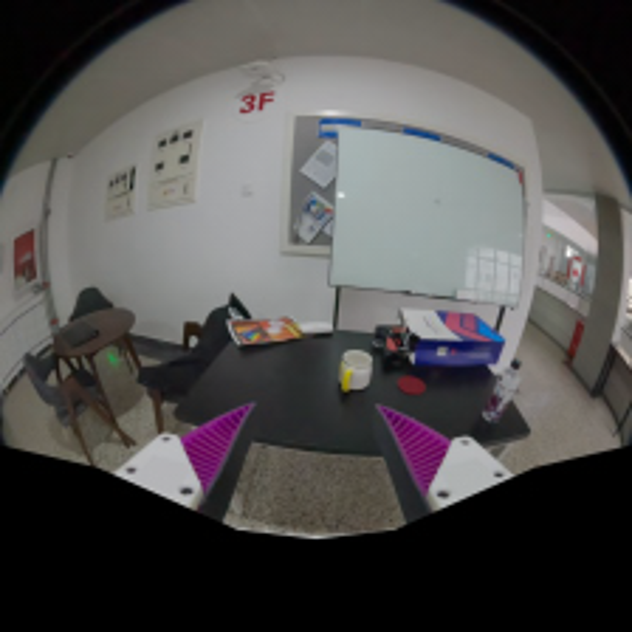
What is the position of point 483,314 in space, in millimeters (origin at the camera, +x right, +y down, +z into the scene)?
(1322, -5, 1622)

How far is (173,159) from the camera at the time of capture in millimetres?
1429

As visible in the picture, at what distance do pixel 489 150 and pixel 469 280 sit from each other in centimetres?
115.0

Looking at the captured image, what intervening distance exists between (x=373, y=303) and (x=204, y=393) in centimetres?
133.4

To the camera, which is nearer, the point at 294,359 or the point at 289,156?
the point at 294,359

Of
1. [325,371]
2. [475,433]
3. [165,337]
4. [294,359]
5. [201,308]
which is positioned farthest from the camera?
[165,337]

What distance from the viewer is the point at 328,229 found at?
61.93 inches

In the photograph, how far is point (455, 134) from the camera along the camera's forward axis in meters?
1.172

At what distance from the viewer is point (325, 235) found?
159.0cm

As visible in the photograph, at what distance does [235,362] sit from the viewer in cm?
75.8

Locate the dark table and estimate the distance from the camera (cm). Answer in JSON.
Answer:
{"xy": [283, 396], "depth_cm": 63.1}

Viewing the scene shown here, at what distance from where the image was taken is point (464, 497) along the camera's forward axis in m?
0.054

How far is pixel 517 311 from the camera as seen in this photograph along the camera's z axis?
5.286 ft

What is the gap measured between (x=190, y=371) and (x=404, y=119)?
78.32 inches

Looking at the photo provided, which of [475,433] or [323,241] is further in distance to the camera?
[323,241]

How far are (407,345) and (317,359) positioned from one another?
34.1 cm

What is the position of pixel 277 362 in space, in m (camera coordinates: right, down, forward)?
(-0.124, 0.153, 0.783)

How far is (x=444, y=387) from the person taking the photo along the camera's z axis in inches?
26.74
